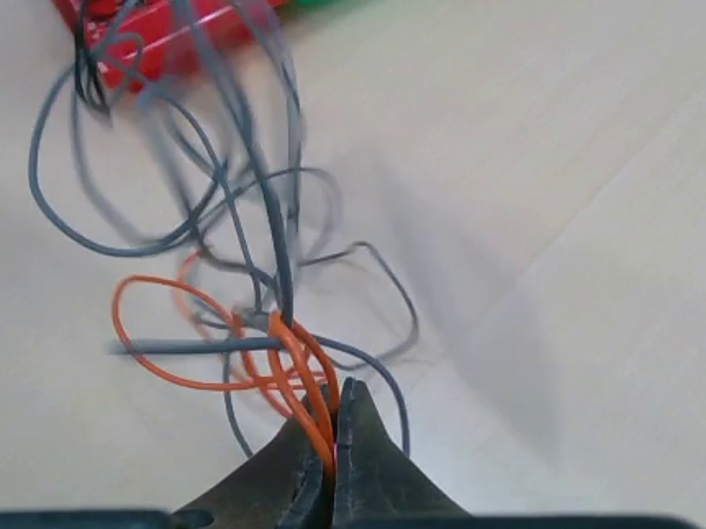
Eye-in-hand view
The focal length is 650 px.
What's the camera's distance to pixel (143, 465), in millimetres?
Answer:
248 millimetres
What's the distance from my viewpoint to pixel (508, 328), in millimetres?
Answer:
257 millimetres
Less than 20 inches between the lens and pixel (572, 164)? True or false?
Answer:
true
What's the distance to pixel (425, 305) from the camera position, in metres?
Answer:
0.270 metres
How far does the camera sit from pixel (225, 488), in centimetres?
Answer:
8.6 centimetres
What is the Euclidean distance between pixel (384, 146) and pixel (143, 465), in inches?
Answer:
7.5 inches
